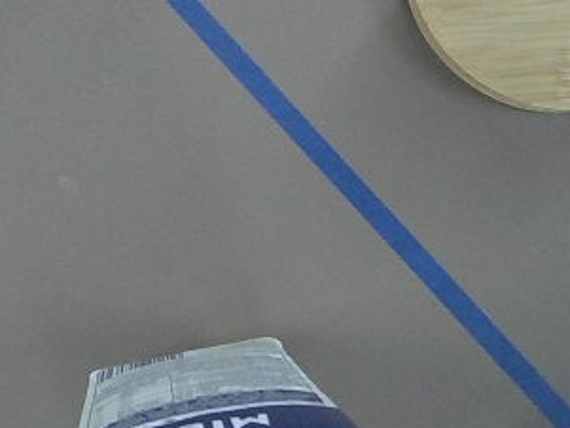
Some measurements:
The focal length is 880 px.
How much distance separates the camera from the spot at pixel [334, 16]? Somewhere near 0.360 meters.
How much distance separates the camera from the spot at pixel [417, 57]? Somewhere near 0.367 meters.
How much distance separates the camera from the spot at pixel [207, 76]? Somewhere near 0.348 meters.
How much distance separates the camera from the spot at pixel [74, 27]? Somewhere near 0.336 meters.
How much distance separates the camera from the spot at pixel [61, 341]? Somewhere near 0.332 meters.
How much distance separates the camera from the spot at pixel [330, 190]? Somewhere near 0.357 meters.
